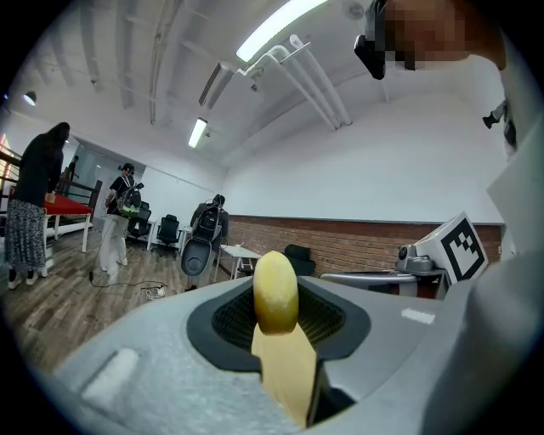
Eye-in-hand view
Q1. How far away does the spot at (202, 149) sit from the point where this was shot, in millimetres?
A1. Roughly 3508 mm.

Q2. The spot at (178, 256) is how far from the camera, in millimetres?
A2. Roughly 2905 mm.

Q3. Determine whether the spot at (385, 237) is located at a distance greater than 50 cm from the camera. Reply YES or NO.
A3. YES.

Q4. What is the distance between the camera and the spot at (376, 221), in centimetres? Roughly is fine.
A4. Roughly 101 cm.

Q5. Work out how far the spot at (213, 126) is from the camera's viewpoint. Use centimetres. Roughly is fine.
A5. Roughly 238 cm.

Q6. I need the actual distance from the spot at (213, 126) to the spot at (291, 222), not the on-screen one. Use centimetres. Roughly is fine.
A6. Roughly 270 cm.

